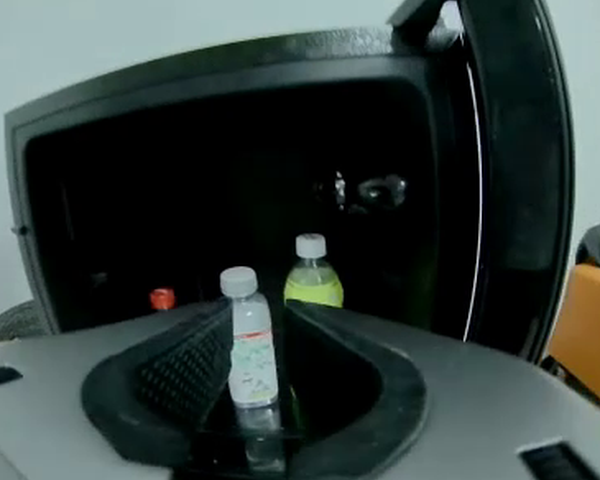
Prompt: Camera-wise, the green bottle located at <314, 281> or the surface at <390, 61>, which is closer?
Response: the surface at <390, 61>

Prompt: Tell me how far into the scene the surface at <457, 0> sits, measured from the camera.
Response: 8 cm

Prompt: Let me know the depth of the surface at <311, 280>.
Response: 26 cm

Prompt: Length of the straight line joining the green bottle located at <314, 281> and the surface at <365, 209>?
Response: 10 cm

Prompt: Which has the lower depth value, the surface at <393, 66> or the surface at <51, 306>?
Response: the surface at <393, 66>

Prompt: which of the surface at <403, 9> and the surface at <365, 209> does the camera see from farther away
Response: the surface at <365, 209>

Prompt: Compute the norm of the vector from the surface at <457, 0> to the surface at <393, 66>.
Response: 5 cm

